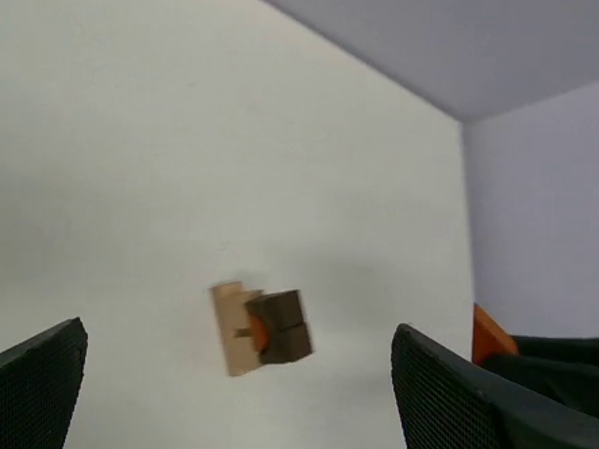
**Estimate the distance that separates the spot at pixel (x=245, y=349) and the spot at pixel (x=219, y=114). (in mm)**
246

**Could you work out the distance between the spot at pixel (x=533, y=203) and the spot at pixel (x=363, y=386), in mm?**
485

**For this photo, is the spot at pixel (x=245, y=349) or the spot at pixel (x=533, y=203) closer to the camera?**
spot at pixel (x=245, y=349)

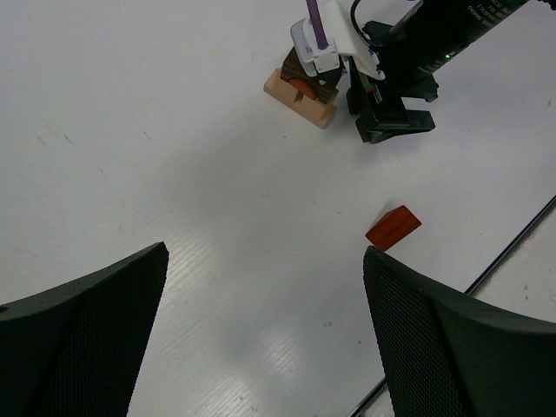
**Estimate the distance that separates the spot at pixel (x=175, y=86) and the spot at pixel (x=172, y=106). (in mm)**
27

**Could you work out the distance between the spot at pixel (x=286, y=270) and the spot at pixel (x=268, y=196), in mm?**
87

